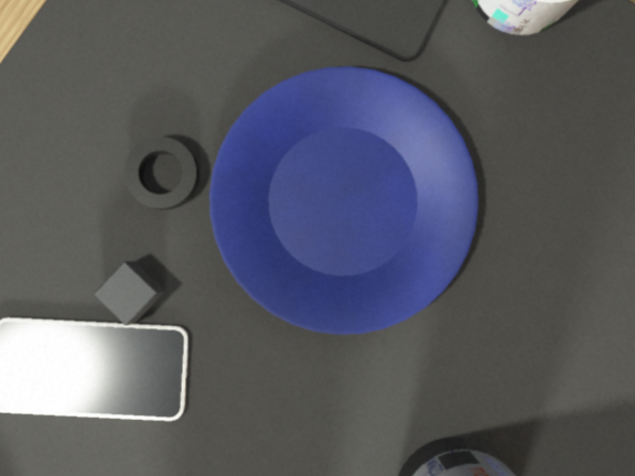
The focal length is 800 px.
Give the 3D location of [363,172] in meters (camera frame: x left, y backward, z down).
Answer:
(-0.034, -0.596, -0.049)

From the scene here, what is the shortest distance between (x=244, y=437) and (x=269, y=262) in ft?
0.431

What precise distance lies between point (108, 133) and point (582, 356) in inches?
15.41

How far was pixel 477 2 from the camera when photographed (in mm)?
589

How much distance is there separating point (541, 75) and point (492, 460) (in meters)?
0.285

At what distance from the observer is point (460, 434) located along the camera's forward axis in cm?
59.5

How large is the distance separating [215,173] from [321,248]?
95mm

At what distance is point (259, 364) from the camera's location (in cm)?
59.5

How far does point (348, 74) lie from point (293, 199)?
0.101 m

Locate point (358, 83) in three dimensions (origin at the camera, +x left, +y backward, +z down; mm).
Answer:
(-30, -585, -114)

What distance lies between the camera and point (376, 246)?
59.4cm

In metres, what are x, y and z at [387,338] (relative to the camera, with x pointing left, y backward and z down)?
(-0.052, -0.596, 0.075)

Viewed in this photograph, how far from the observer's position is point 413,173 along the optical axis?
59.6 centimetres

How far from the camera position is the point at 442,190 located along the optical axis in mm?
589

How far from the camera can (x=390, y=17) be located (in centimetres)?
59.5

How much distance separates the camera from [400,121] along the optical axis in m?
0.590

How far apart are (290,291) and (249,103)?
0.475 ft

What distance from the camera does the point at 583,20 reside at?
1.986ft
